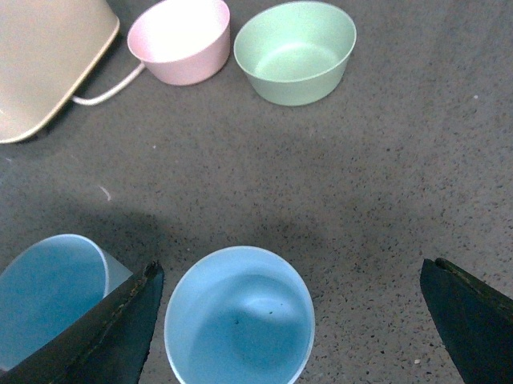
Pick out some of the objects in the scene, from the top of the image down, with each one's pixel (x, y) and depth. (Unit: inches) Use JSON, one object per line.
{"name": "pink cup", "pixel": [181, 42], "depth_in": 15.4}
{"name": "beige plastic container", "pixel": [48, 48], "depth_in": 13.0}
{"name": "light green cup", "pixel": [294, 53], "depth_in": 13.9}
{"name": "light blue cup", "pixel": [55, 281], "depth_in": 8.5}
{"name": "light blue cup", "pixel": [240, 314], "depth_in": 9.1}

